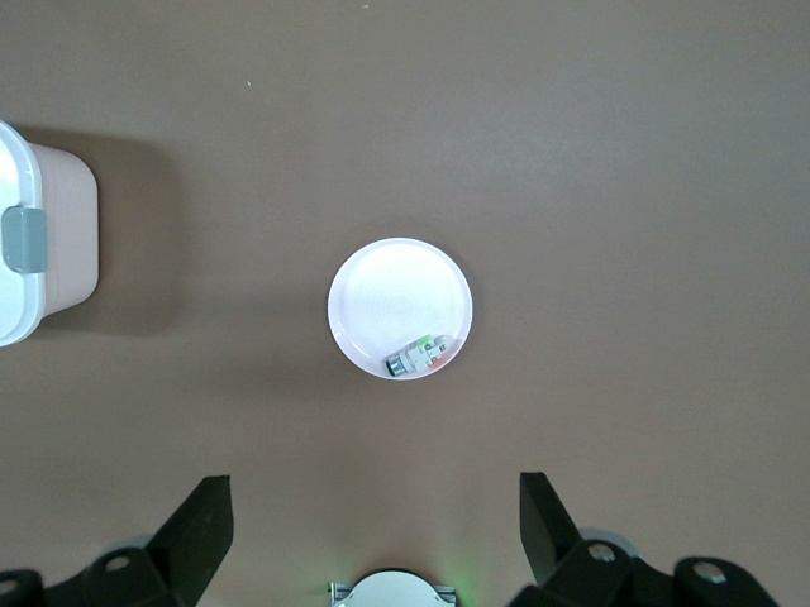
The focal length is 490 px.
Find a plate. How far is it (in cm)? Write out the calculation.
Position in the image: (398, 294)
Edges: (328, 309), (472, 309)
Size in pixels = 472 - 328 = 144 px
Actual size: about 18.5 cm
Distance = focal length * actual size / size in pixels = 490 * 18.5 / 144 = 63.0 cm
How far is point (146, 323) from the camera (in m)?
0.659
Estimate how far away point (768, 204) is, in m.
0.596
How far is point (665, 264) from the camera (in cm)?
61.5
